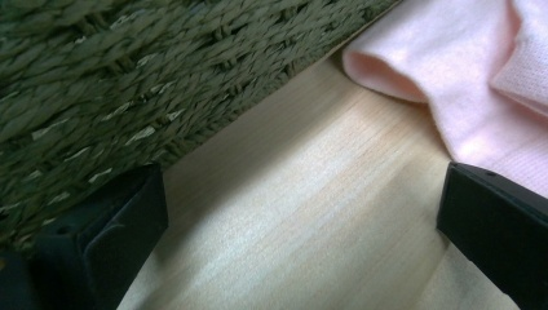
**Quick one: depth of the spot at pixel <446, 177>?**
Looks like 0.082 m.

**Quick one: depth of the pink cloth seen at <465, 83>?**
Looks like 0.099 m.

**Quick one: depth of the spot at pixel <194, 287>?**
Looks like 0.089 m.

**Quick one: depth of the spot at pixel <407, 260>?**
Looks like 0.092 m.

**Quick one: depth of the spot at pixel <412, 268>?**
Looks like 0.091 m.

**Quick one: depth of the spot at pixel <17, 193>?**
Looks like 0.068 m.

